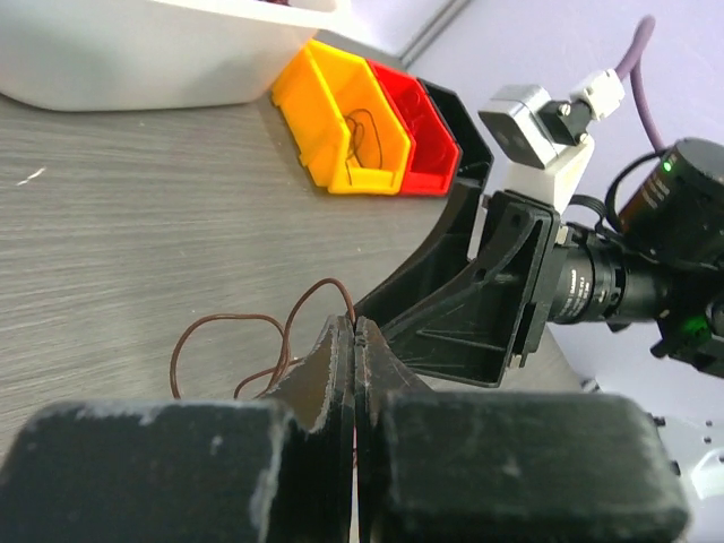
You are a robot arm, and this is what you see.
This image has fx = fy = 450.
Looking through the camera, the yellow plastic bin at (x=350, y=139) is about 59 cm away.
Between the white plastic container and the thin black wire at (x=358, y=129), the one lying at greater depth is the thin black wire.
